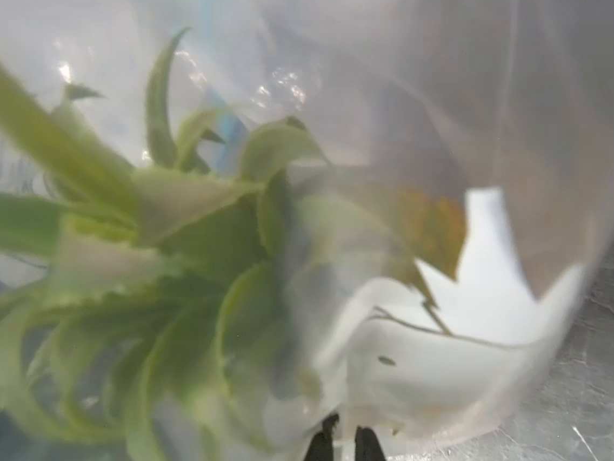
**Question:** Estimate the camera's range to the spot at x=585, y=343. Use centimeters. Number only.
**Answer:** 16.0

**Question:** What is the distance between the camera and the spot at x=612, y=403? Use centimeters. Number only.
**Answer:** 14.9

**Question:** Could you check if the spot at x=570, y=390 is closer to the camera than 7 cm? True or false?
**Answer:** False.

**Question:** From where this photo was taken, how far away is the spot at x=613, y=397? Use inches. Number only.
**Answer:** 5.9

